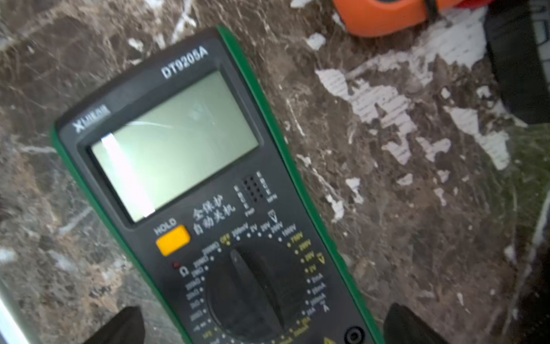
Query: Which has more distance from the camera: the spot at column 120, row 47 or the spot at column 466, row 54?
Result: The spot at column 466, row 54.
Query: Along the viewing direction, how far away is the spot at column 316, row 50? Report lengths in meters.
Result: Approx. 0.137 m.
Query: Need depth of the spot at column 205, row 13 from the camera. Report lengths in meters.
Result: Approx. 0.129 m.
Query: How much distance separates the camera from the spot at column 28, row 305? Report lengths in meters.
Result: Approx. 0.125 m.
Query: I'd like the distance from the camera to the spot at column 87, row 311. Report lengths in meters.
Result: Approx. 0.129 m.
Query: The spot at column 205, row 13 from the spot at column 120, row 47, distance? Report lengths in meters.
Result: Approx. 0.045 m.
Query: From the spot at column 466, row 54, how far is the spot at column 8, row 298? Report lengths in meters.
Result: Approx. 0.271 m.
